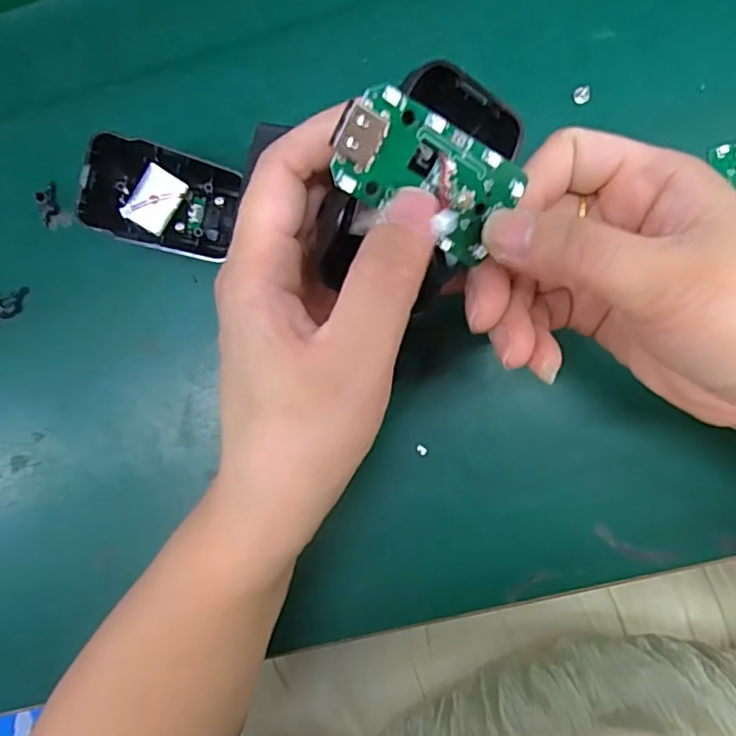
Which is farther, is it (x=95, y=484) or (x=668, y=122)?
(x=95, y=484)

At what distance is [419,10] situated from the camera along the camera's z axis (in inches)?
10.73

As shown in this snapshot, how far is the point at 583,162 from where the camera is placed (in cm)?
18.4

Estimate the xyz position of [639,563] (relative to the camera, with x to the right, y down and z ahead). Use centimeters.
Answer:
(12.7, 9.2, 26.7)

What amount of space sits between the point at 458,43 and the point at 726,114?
4.97 inches

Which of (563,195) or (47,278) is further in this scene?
(47,278)

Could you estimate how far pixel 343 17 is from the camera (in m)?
0.277

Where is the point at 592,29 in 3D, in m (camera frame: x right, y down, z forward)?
(0.104, -0.157, 0.265)

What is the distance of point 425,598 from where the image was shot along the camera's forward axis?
0.908ft

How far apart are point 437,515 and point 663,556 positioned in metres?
0.106

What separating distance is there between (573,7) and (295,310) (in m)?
0.216

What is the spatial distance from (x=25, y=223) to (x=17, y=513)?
148 millimetres

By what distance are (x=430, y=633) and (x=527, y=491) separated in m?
0.088

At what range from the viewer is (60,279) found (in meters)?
0.293

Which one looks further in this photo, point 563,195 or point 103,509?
point 103,509

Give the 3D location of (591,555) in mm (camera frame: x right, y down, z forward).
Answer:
(105, 88, 268)

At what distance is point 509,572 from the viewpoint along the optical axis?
27.3 cm

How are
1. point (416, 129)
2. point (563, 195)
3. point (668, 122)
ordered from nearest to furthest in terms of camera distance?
point (416, 129)
point (563, 195)
point (668, 122)

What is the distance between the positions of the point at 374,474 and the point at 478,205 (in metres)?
0.143

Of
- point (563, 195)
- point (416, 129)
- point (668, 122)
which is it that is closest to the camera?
point (416, 129)

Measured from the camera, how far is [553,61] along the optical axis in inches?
10.44

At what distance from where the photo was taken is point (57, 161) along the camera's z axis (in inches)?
11.29

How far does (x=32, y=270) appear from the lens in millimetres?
293
